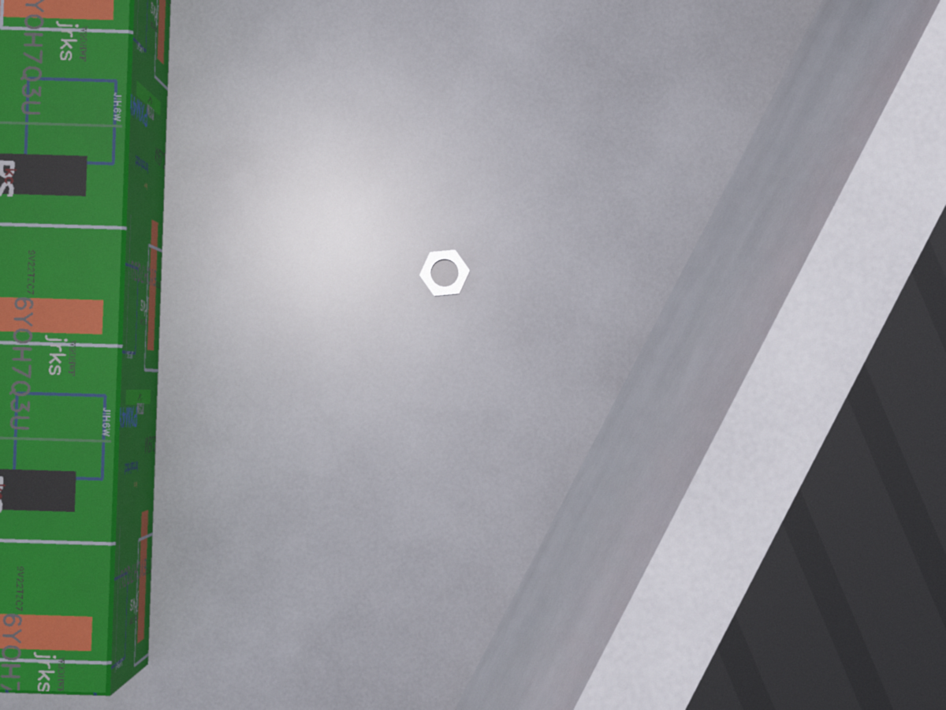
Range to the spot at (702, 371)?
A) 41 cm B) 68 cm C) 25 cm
C)
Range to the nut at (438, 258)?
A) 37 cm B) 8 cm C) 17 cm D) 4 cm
A)
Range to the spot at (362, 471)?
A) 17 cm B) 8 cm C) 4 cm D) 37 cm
D)
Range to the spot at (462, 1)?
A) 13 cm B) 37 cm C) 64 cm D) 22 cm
B)
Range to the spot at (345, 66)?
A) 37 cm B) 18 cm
A)
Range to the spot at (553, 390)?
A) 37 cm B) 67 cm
A)
